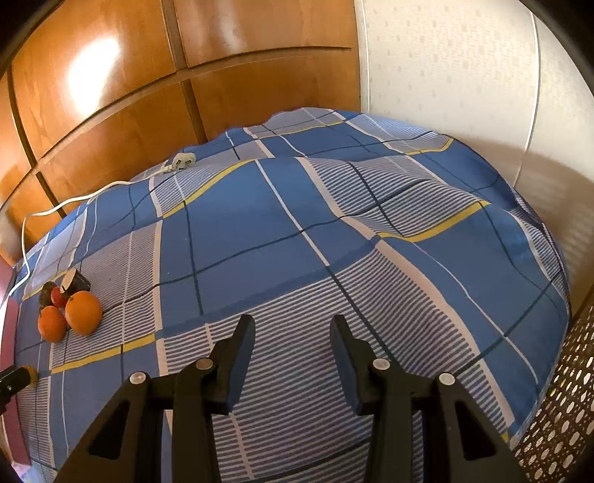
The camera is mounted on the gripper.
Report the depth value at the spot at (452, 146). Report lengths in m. It's roughly 0.263m from the lens.
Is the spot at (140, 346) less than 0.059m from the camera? No.
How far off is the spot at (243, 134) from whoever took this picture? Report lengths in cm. It's roughly 36.6cm from the lens.
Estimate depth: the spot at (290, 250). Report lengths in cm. Its depth is about 17.3cm.
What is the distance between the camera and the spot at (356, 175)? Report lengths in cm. Approximately 18.9cm.
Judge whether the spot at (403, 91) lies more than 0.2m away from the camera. Yes.
